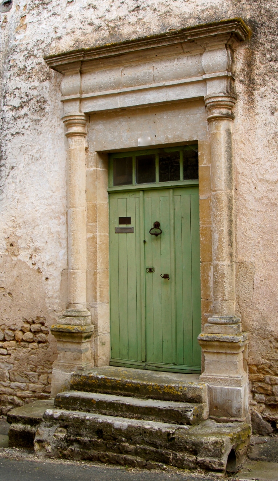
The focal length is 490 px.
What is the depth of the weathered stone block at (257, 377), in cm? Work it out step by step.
Endpoints: (249, 377), (264, 377)
Real span ≈ 14.0 cm
Apparent span = 264 − 249 = 15 px
Distance from the camera = focal length × real span ÷ apparent span = 490 × 14.0 ÷ 15 = 457.3 cm
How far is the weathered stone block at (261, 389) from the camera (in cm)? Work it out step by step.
Endpoints: (251, 385), (272, 389)
Real span ≈ 18.9 cm
Apparent span = √((272 − 251)² + (389 − 385)²) = 21 px
Distance from the camera = focal length × real span ÷ apparent span = 490 × 18.9 ÷ 21 = 441.0 cm
